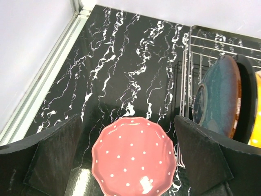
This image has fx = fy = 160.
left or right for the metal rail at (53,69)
Left.

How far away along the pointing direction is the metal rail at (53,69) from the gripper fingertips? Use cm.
~30.6 centimeters.

